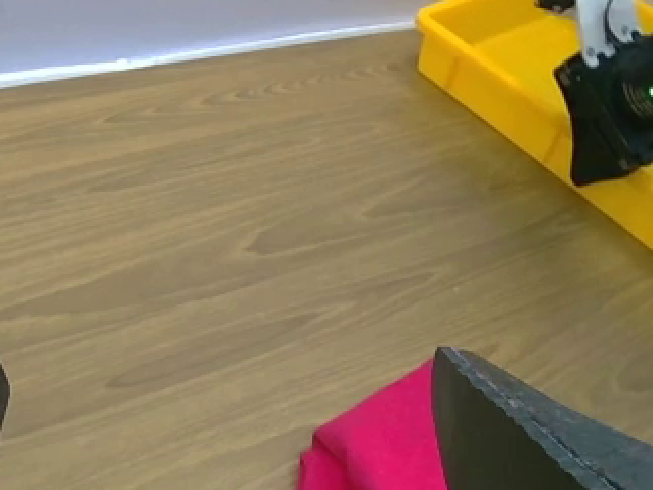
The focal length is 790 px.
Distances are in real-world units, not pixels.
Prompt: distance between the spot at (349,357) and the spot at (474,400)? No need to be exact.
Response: 0.39 m

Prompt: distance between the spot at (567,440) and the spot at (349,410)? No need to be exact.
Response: 0.36 m

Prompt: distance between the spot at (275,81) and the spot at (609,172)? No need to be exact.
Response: 0.30 m

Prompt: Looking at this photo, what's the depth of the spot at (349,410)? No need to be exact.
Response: 0.45 m

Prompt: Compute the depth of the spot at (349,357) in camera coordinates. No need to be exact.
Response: 0.52 m

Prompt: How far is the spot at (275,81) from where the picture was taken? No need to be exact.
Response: 0.73 m

